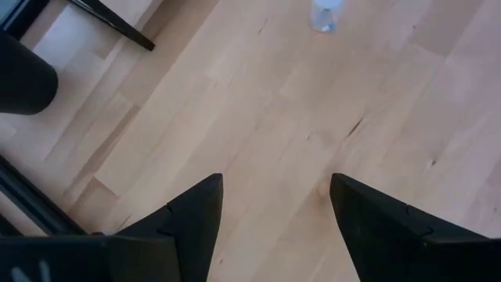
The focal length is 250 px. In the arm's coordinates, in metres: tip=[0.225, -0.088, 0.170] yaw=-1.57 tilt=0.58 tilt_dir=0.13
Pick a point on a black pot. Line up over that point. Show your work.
Black pot: pixel (28, 77)
Going straight down, the gripper lands at: (276, 196)
Offset right in the picture ≈ -0.305 m
Offset up in the picture ≈ 0.147 m
Picture right, in the arm's axes = (cos(yaw), sin(yaw)) = (cos(-1.57), sin(-1.57)) = (0.001, -1.000)
Picture up, in the arm's axes = (-sin(yaw), cos(yaw)) = (1.000, 0.001)
Move = offset right · picture right + offset up · picture up = -0.305 · (0.001, -1.000) + 0.147 · (1.000, 0.001) = (0.147, 0.305) m
Target = tip + move = (0.225, -0.088) + (0.147, 0.305) = (0.372, 0.217) m
Length of the move = √(0.147² + 0.305²) = 0.339 m
Lined up before the move (within 0.02 m)? 0.339 ≥ 0.02, so no
